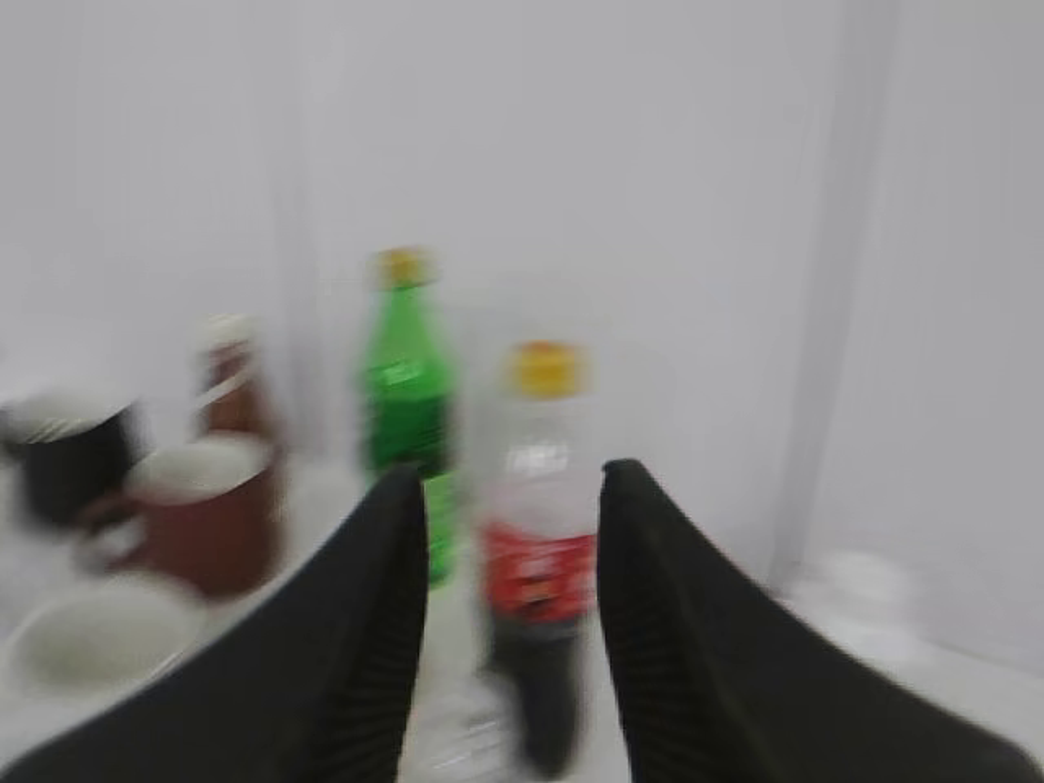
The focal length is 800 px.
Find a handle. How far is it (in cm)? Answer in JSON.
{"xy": [115, 513], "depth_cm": 53.9}
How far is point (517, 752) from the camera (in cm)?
39.5
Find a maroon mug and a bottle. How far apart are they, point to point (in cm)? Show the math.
Maroon mug: pixel (201, 496), depth ~ 46.9 cm
Bottle: pixel (408, 379), depth ~ 45.4 cm
Difference in the image plane ~ 14.0 cm
Depth difference = 46.9 - 45.4 = 1.5 cm
Total distance = sqrt(difference in the image plane**2 + depth difference**2) = sqrt(14.0**2 + 1.5**2) = 14.1 cm
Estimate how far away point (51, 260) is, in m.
0.698
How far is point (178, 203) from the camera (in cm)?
61.8
